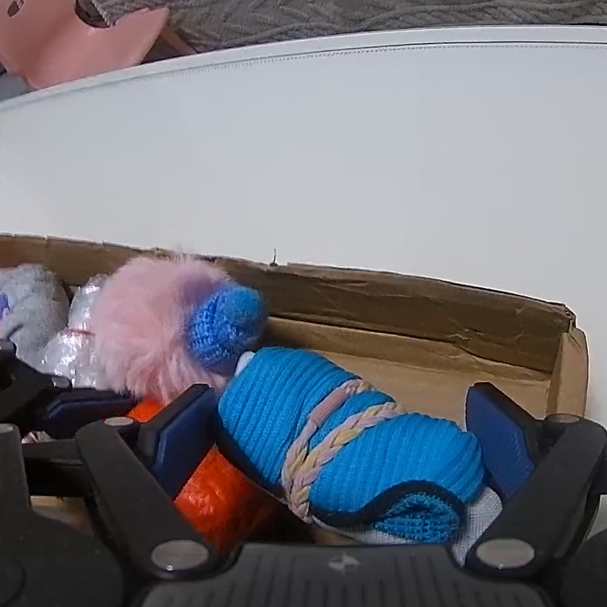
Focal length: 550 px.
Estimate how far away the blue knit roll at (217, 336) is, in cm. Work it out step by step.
Physical size ≈ 3.1 cm
Edge pixels: (198, 362), (253, 291)
Size in pixels = √((253 − 198)² + (362 − 291)²) = 90 px
Depth = focal length × physical size ÷ size in pixels = 550 × 3.1 ÷ 90 = 18.9 cm
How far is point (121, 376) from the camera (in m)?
0.19
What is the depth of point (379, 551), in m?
0.06
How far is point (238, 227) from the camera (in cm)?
27.1
